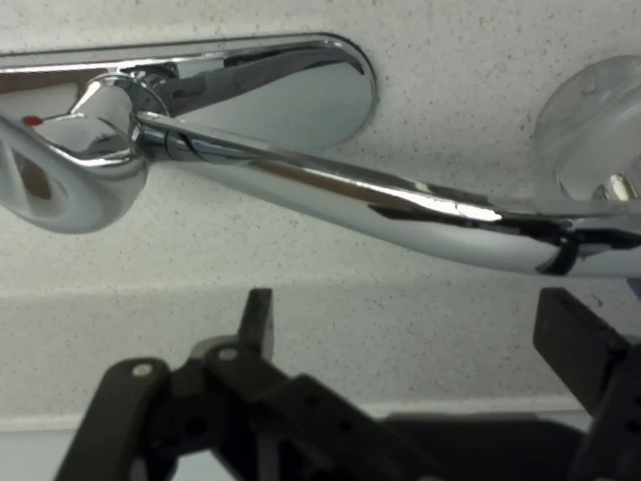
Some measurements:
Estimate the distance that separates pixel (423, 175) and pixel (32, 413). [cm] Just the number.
26.9

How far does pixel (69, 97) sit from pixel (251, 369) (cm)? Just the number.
20.8

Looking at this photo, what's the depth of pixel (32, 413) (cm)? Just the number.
27.9

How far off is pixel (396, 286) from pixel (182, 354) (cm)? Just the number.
15.1

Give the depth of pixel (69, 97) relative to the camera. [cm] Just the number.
25.0

